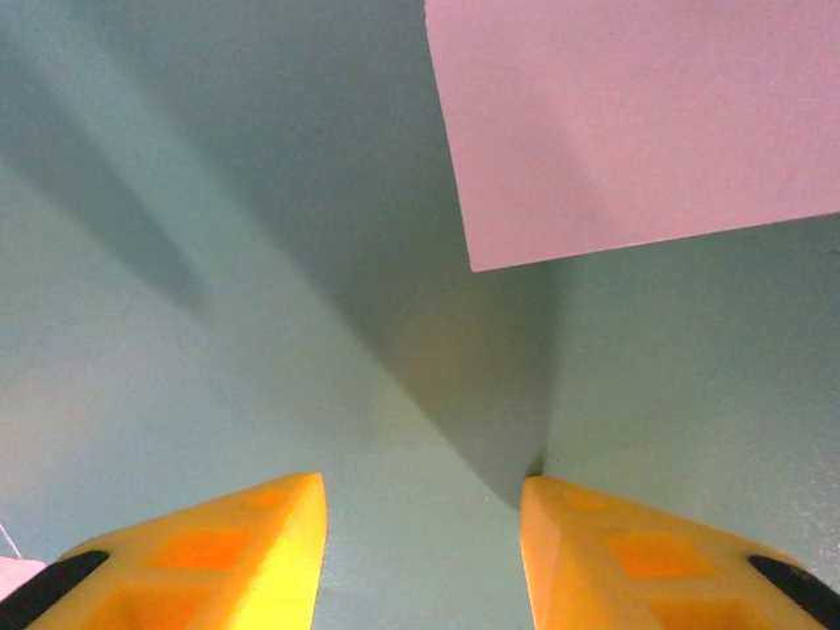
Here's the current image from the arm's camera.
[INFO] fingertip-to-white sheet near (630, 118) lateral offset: Right by 0.9 in
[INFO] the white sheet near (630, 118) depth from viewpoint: 2.3 in
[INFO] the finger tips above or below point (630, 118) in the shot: Below
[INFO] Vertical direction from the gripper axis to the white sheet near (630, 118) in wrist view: Up
